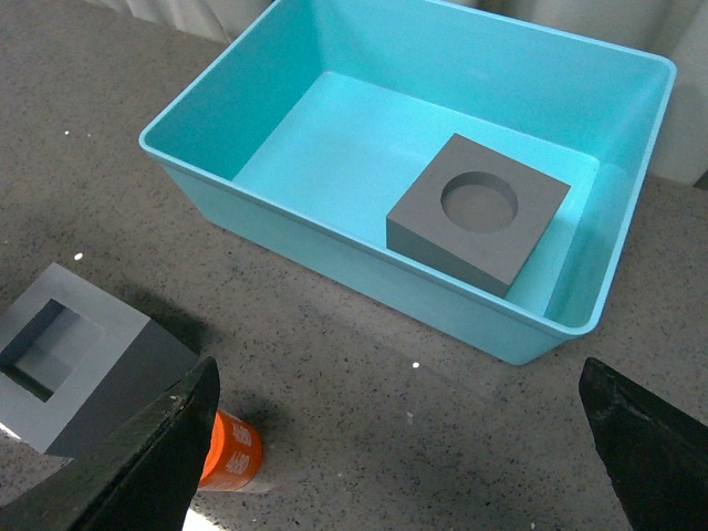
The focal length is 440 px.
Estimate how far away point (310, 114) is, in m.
0.452
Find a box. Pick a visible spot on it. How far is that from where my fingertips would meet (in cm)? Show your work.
Where the fingertips would meet: at (389, 369), depth ~ 10.0 cm
Box: at (299, 138), depth ~ 43.5 cm
Forward = object depth - fingertip depth = 43.5 - 10.0 = 33.5 cm
Right of the fingertips ~ -6.3 cm
Down from the fingertips ~ -15.3 cm
Straight-line distance = sqrt(forward**2 + right**2 + down**2) = sqrt(33.5**2 + (-6.3)**2 + (-15.3)**2) = 37.4 cm
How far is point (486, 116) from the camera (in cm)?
42.6
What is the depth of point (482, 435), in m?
0.299
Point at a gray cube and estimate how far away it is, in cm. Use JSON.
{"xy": [84, 360], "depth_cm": 24.8}
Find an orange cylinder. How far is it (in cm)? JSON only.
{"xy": [235, 458], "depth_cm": 24.9}
